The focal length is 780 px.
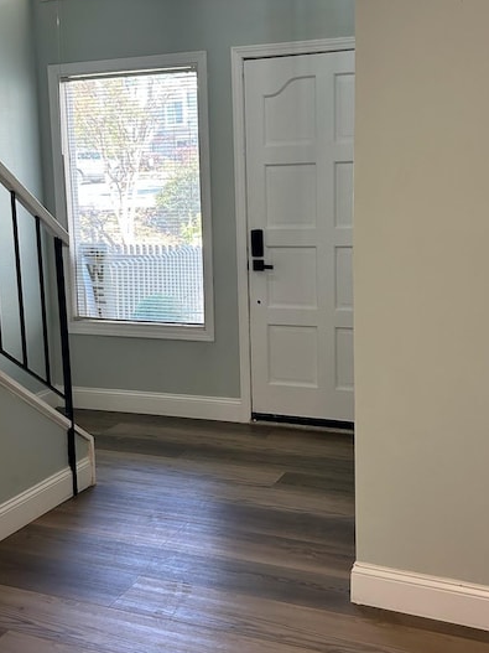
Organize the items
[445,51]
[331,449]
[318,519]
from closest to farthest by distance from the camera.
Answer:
[445,51]
[318,519]
[331,449]

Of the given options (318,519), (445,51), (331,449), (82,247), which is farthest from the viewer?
(82,247)

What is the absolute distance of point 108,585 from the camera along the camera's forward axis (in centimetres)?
285

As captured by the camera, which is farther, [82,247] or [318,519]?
[82,247]

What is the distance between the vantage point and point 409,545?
8.48ft

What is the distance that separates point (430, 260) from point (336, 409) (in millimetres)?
2172

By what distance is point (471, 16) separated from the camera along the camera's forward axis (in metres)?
2.23

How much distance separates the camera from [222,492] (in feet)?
12.0

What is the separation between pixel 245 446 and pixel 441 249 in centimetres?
218

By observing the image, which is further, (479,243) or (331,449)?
(331,449)

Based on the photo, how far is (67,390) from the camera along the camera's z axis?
3590 millimetres

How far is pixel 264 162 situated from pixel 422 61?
2.11 m

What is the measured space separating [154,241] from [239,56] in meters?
1.21

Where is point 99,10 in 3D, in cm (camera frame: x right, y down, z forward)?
(-86, -188, 458)

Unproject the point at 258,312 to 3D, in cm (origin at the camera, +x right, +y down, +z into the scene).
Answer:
(8, -8, 456)

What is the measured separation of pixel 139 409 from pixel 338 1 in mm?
2682

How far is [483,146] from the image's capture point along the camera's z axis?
228 cm

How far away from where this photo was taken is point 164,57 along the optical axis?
4.46 meters

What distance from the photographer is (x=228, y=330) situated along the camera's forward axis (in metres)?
4.64

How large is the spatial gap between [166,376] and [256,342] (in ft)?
2.15

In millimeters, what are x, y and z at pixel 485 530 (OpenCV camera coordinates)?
(760, 642, 2460)

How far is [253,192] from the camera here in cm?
443

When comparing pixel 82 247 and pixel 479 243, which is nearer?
pixel 479 243
